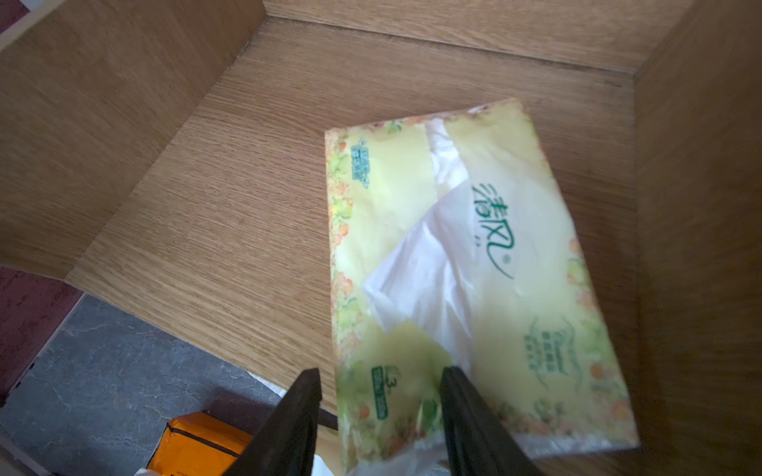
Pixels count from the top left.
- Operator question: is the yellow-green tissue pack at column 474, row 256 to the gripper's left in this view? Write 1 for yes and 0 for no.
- 0
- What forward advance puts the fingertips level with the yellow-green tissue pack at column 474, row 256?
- Around 3 cm forward.
